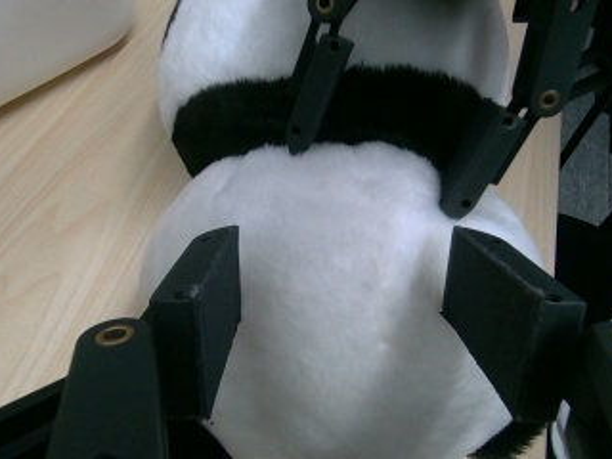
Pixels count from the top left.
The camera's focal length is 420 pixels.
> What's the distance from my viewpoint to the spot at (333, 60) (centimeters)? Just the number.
11.7
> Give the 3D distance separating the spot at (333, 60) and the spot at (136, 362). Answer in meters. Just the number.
0.094
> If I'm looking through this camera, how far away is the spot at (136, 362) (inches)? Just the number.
2.3
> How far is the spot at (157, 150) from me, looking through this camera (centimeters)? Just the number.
23.1
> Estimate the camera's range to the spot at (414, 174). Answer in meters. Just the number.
0.128
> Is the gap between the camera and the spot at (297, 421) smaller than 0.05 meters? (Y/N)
N
